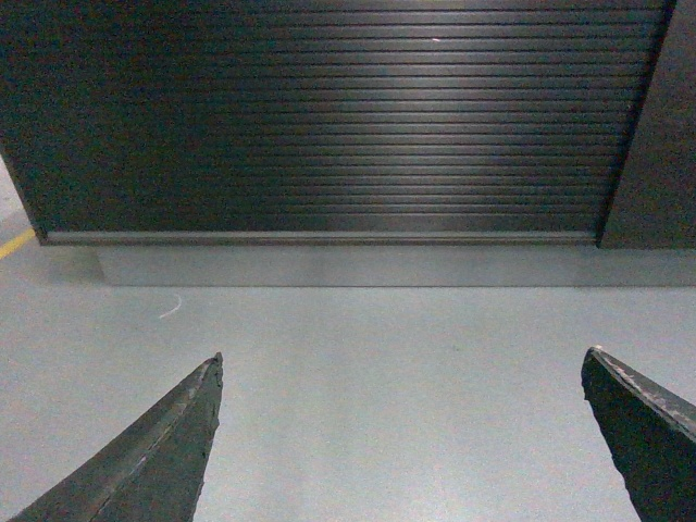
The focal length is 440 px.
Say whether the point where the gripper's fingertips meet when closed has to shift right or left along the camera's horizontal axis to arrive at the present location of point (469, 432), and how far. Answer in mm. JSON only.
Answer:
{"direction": "right", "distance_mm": 193}

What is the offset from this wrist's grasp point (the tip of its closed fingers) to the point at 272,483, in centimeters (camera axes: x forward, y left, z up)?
(56.4, 13.9, -30.5)

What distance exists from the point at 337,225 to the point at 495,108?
41.8 centimetres

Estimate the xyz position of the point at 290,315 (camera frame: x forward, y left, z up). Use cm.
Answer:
(108.2, 16.4, -11.4)

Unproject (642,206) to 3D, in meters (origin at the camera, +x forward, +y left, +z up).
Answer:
(0.943, -0.619, 0.139)

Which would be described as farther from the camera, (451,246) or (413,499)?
(451,246)

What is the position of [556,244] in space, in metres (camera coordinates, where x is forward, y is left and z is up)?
(1.023, -0.468, 0.060)

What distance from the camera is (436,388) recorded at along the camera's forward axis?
0.878 m

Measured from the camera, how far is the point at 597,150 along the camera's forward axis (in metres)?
0.904

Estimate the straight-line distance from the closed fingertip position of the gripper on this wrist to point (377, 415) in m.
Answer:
0.762

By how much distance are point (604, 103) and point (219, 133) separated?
2.563 feet

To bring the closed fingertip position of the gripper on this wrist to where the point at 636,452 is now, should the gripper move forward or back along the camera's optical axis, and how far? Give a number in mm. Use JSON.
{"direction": "back", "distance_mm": 21}

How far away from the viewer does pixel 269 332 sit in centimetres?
102.5

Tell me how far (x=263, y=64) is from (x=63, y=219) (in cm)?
59.5

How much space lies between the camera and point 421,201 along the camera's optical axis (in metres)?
0.965

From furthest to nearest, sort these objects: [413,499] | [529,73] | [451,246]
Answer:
1. [451,246]
2. [529,73]
3. [413,499]

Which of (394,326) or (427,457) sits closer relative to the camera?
(427,457)

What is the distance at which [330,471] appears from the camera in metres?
0.710

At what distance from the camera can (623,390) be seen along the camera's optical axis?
0.083 metres

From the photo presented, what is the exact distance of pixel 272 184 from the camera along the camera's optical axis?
3.175ft

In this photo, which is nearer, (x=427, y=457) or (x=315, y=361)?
(x=427, y=457)

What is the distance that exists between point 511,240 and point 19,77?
3.558 feet

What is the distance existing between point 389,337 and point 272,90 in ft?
1.952

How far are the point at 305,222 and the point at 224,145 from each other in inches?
9.48

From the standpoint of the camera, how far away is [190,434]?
0.271ft

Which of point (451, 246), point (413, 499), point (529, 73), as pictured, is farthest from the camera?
point (451, 246)

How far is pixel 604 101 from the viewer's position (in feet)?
2.806
